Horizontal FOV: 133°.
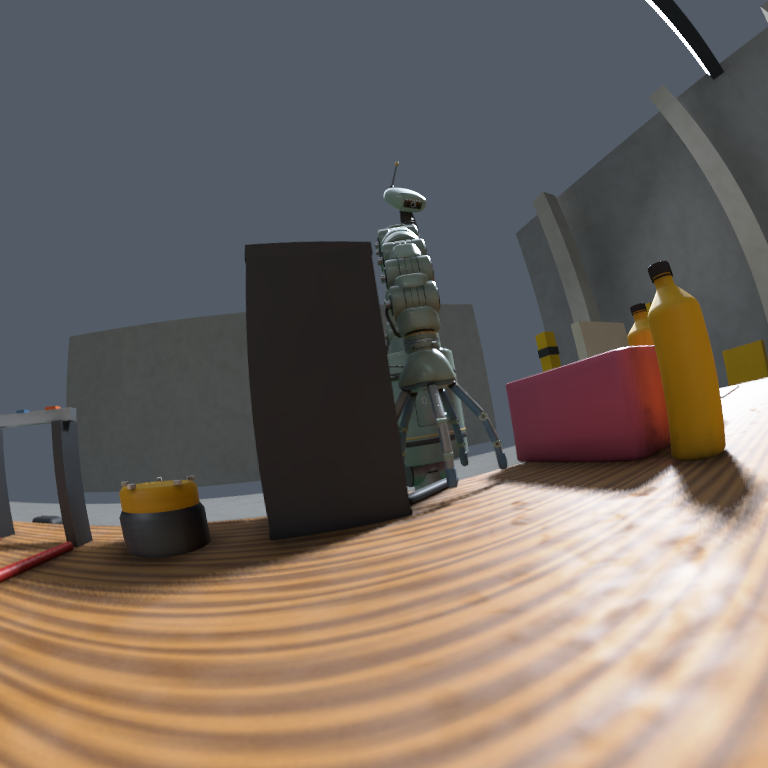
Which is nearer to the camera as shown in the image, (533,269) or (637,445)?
(637,445)

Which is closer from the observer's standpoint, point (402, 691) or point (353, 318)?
point (402, 691)

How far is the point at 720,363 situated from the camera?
2.592m

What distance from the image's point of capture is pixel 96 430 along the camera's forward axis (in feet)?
21.934

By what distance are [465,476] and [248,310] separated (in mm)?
4801

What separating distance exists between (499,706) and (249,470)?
28.940ft

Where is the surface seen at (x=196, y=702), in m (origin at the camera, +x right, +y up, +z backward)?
(-0.077, -0.130, -0.074)

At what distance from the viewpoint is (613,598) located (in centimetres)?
11.3

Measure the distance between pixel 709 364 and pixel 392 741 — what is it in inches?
17.51

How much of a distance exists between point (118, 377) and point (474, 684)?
1023.5 centimetres

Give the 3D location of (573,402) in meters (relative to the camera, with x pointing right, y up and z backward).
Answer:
(0.300, -0.029, -0.466)

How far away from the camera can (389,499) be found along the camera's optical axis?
372mm

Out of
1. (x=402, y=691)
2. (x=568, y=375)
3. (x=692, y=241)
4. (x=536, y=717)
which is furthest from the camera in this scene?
(x=692, y=241)

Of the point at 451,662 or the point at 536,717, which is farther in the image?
the point at 451,662

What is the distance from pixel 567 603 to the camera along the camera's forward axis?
0.125m

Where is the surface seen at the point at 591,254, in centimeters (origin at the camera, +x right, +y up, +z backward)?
(340.1, 212.3, -441.0)

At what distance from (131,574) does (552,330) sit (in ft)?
21.151

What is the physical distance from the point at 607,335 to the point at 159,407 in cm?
935.3

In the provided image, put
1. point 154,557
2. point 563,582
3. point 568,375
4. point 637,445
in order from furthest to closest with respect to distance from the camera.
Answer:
point 568,375
point 637,445
point 154,557
point 563,582

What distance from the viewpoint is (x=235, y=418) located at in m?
8.013

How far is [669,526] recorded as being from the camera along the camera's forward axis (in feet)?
0.514

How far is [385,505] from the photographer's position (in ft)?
1.211

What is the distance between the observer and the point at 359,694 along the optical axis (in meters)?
0.090
